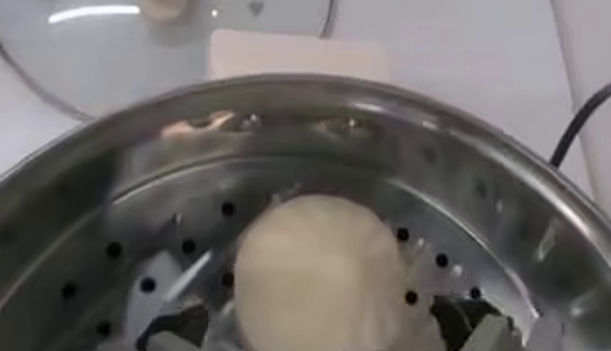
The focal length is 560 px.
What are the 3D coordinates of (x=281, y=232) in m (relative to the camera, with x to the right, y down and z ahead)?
(-0.011, 0.026, 0.249)

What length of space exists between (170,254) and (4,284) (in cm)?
6.8

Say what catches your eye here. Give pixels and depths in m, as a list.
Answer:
- baozi (314, 277): 0.244 m

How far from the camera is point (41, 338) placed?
0.22 meters

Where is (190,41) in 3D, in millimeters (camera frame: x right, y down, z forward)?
(-90, -105, 431)

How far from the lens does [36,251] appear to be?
0.21 metres

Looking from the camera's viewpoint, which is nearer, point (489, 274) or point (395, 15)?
point (489, 274)

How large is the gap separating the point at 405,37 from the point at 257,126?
0.29 metres

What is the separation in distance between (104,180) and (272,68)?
82 mm

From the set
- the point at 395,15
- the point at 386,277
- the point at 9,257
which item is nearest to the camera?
the point at 9,257

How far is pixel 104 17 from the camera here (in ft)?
1.39

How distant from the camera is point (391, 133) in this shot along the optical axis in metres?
0.23

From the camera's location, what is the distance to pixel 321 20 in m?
0.46

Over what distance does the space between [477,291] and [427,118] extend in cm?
9.8

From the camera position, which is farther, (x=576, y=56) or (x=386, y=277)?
(x=576, y=56)

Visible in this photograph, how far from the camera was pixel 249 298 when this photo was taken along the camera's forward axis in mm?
249

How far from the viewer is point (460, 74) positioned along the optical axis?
1.587 feet

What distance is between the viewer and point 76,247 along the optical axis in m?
0.23
